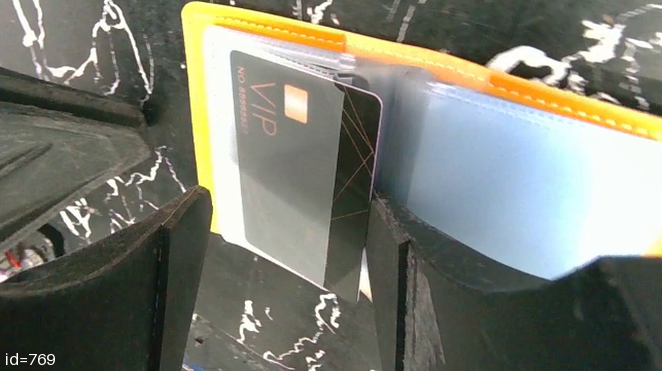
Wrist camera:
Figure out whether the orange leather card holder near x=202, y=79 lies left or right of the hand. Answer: left
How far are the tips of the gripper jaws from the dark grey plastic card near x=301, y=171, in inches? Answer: 0.4
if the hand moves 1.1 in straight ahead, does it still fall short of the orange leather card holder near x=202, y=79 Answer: yep
